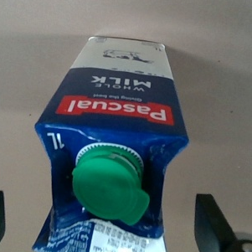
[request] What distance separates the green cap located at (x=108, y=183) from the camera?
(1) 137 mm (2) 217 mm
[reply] (1) 137 mm
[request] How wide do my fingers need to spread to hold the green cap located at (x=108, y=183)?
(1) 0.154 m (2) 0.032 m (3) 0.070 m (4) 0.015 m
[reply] (2) 0.032 m
